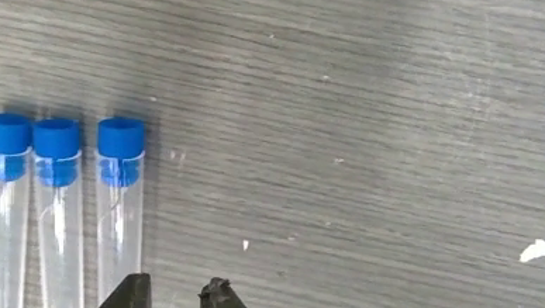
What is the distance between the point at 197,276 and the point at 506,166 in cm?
9.2

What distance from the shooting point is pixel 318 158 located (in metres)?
0.174

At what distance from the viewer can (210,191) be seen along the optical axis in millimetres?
176

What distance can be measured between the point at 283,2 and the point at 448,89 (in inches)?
1.91

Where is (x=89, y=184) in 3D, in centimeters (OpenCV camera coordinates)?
(-5.4, 0.9, 17.6)

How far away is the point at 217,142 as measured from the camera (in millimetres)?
172

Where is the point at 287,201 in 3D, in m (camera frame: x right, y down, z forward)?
(0.004, 0.014, 0.177)

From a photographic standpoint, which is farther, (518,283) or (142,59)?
(518,283)

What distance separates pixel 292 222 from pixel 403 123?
4.1 cm

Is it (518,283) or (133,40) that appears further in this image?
(518,283)

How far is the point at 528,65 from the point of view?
0.547 ft

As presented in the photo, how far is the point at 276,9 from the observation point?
162 mm

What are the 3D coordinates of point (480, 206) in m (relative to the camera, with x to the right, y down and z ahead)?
(0.057, 0.015, 0.178)

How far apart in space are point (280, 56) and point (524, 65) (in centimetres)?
6.1

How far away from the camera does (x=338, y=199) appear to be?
17.7cm

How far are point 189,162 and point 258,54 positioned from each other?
0.117 ft

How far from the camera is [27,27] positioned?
161 millimetres

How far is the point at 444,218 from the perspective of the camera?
7.06 inches

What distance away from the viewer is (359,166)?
174 millimetres
